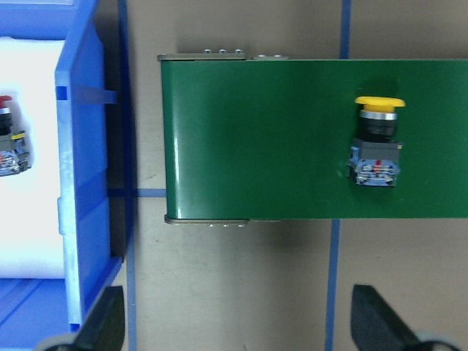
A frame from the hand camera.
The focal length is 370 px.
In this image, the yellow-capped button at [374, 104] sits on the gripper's right.
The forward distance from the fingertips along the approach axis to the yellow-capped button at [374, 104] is 7.2 inches.
